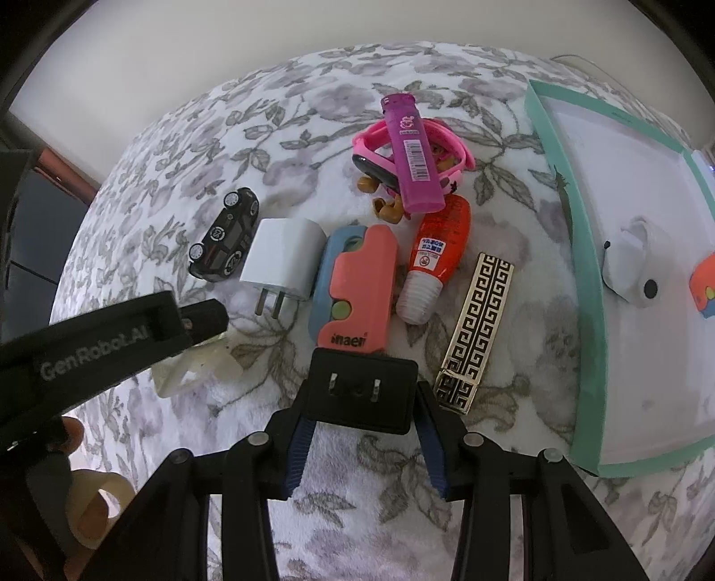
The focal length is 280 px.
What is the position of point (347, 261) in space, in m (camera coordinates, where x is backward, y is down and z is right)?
(-0.142, -0.028, -0.008)

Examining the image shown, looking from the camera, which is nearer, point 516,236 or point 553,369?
point 553,369

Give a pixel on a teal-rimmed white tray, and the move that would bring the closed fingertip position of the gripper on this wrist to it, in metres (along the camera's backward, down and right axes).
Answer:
[586, 286], offset (0.018, -0.052, 0.119)

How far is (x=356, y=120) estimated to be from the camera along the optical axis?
0.659 feet

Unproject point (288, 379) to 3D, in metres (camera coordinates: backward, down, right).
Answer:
(-0.153, 0.037, -0.043)

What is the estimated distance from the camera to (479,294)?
0.412ft

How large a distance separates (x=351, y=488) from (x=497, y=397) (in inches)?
3.57

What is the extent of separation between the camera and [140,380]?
18.4 centimetres

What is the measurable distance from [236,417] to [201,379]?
0.04m

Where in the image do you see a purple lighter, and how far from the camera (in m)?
(414, 152), 0.115 m

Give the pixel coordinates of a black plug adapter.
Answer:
(364, 391)

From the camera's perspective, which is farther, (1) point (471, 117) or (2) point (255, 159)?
(2) point (255, 159)

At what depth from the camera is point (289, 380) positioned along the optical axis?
0.15 metres

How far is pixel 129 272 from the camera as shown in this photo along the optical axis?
0.760ft

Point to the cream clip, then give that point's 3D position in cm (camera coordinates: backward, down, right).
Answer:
(197,371), at (-12.7, 3.1, -8.9)

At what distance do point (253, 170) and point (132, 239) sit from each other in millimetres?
199

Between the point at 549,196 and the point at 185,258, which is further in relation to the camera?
the point at 185,258

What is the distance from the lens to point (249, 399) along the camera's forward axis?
6.11 inches

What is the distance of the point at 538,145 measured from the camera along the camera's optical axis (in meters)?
0.15

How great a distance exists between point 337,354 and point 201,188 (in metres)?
0.26

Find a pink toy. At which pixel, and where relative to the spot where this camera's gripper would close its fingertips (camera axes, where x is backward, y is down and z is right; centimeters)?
(380, 157), offset (0.2, -11.9, 0.8)

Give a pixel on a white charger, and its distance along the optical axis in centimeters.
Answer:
(284, 259), 14.4 centimeters

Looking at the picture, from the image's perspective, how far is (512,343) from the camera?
129 millimetres
